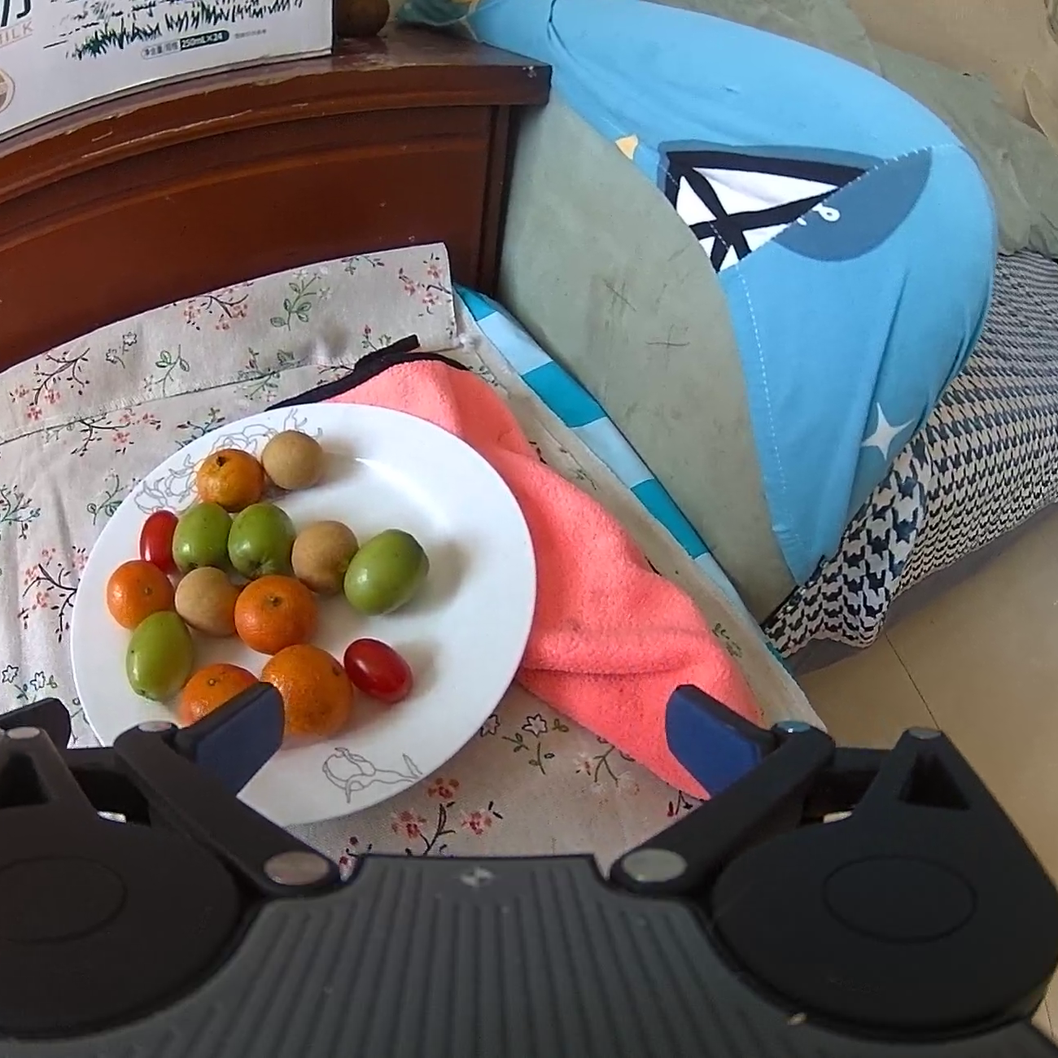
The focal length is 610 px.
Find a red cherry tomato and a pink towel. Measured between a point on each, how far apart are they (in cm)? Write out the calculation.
Red cherry tomato: at (371, 662), depth: about 20.9 cm
Pink towel: at (615, 637), depth: about 22.2 cm
Offset in the image plane: about 8.9 cm
Depth offset = 22.2 - 20.9 = 1.3 cm
Distance = sqrt(offset in the image plane^2 + depth offset^2) = sqrt(8.9^2 + 1.3^2) = 9.0 cm
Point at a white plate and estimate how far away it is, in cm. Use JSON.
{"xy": [394, 472], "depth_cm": 27.9}
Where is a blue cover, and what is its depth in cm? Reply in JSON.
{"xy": [837, 207], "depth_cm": 16.7}
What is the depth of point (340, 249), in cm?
36.9
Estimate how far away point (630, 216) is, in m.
0.28
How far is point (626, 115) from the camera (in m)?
0.25
